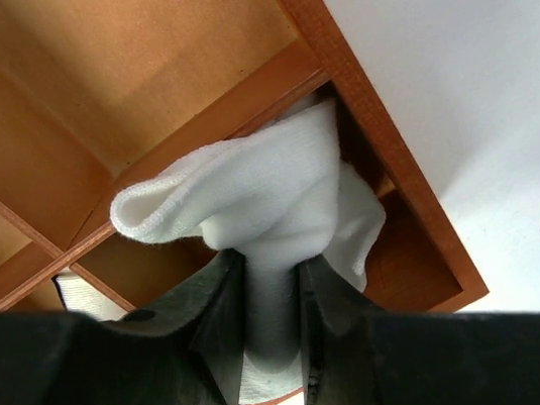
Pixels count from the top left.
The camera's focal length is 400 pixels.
[request] Camera distance of the point at x=286, y=181?
(a) 11.3 centimeters
(b) 19.6 centimeters
[reply] a
[request] What is the Euclidean distance between the point at x=286, y=181 and the point at x=270, y=109? (Unit: centimeters)
[reply] 2.0 centimeters.
[request] What depth would a depth sensor at the camera report for the point at x=103, y=283?
(a) 8.6 centimeters
(b) 3.6 centimeters
(c) 5.6 centimeters
(d) 13.3 centimeters
[reply] d
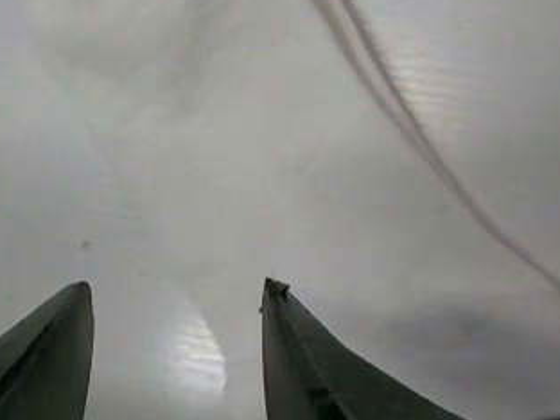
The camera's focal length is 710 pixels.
[request] Camera distance of the point at x=65, y=410?
(a) 11.8 centimeters
(b) 18.0 centimeters
[reply] a
[request] What is the Euclidean distance between the point at x=374, y=78 and the point at x=492, y=395?
(a) 9.4 centimeters
(b) 4.7 centimeters
[reply] a
[request] What depth would a depth sensor at the camera report for the point at x=492, y=395?
(a) 40.1 centimeters
(b) 20.0 centimeters
[reply] b
